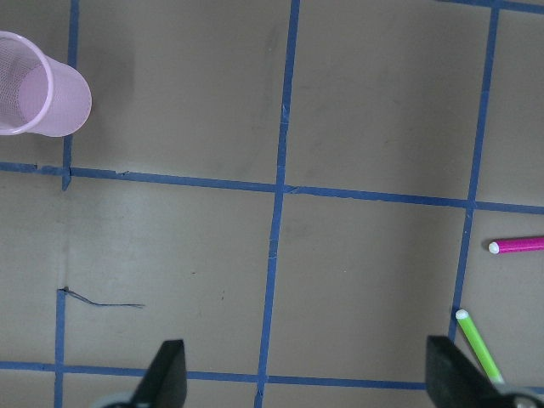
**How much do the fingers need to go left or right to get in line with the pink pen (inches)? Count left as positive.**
-11.5

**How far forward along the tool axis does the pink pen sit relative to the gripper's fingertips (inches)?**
12.8

